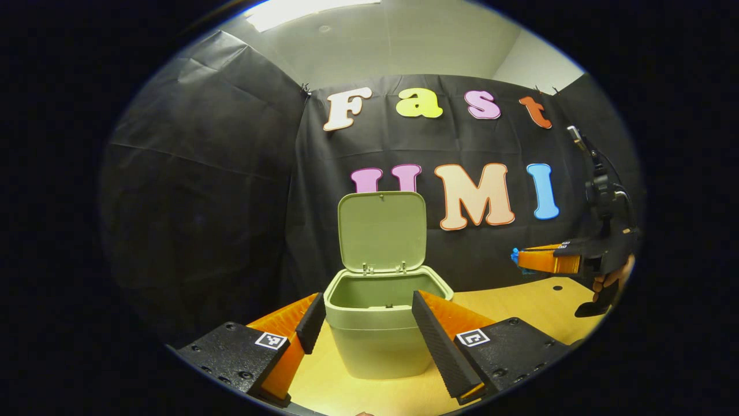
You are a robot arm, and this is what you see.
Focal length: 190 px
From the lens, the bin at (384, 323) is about 22 centimetres away.
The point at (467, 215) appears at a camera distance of 67 centimetres.
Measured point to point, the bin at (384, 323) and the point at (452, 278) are 60 centimetres apart.
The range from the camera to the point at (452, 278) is 70 centimetres.
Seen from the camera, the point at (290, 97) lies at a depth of 73 centimetres.
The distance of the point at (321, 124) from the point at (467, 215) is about 87 centimetres.
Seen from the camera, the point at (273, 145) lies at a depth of 69 centimetres.
